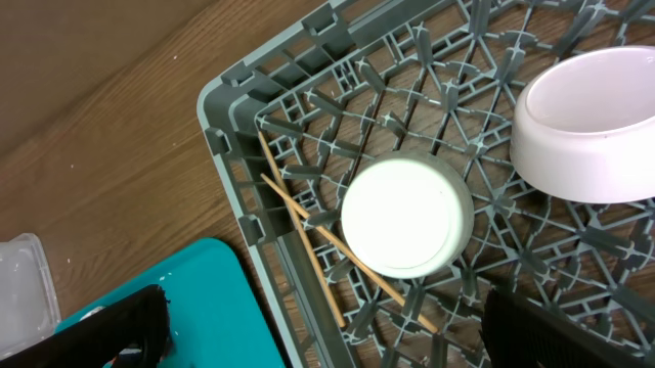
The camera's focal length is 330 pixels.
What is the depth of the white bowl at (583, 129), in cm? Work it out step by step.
Physical size: about 10.1 cm
Opposite edges: (582, 54), (582, 201)
Apparent size = 201 - 54 = 147 px
Depth = focal length * physical size / apparent size = 330 * 10.1 / 147 = 22.7 cm
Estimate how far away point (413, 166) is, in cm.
26.2
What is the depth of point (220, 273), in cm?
44.5
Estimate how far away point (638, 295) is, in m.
0.273
